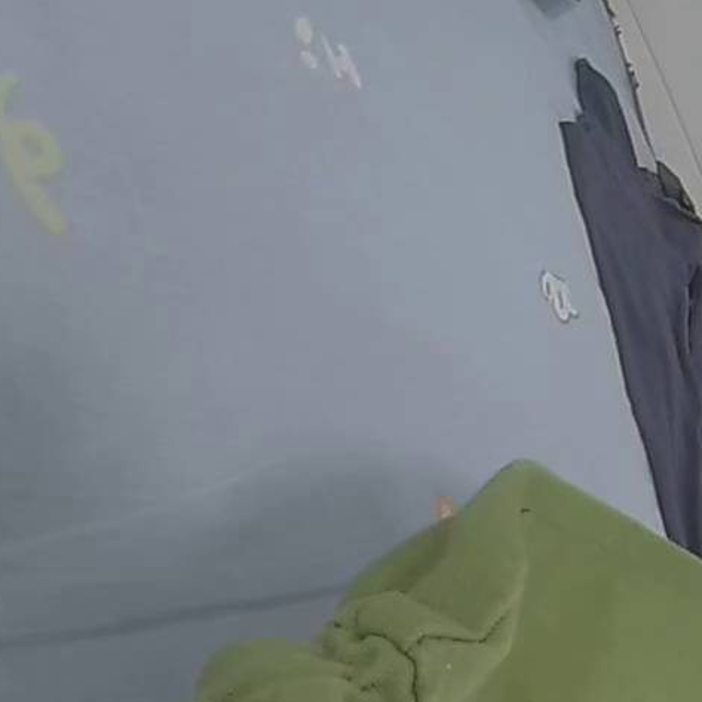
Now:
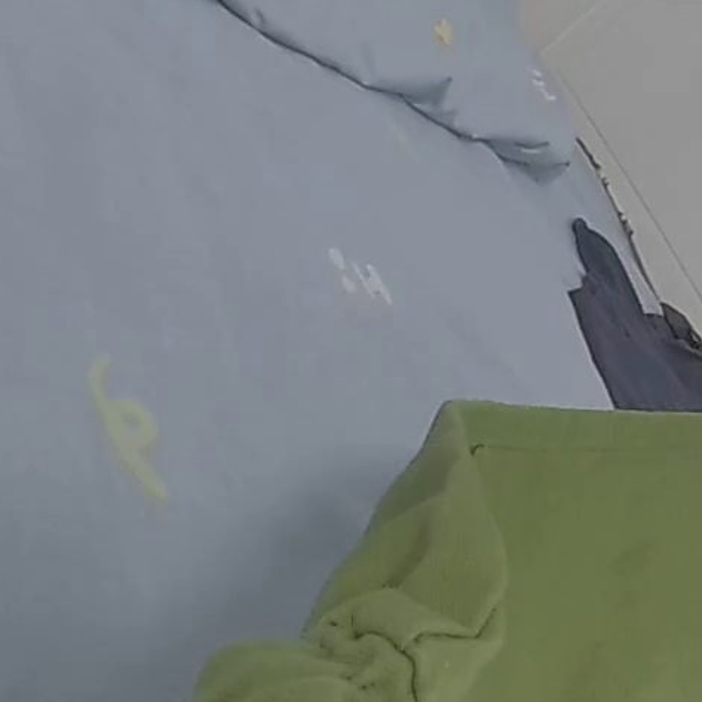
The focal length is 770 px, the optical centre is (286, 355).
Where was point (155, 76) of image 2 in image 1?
out of view
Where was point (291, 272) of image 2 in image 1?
[248, 30]
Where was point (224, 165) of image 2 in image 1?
out of view
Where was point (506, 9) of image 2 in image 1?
out of view
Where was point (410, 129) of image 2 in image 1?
out of view
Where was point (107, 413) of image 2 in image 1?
[3, 130]
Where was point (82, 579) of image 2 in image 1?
out of view
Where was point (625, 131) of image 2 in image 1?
out of view
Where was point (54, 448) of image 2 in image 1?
out of view
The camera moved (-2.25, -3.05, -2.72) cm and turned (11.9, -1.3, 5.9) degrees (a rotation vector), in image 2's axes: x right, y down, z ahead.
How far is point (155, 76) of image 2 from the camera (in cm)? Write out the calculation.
Match in image 1: out of view, so can't triangulate
Estimated depth ≈ 38.5 cm
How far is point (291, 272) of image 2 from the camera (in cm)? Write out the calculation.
Match in image 1: (248, 30)
Lens distortion: too large to triangulate
Estimated depth ≈ 37.3 cm
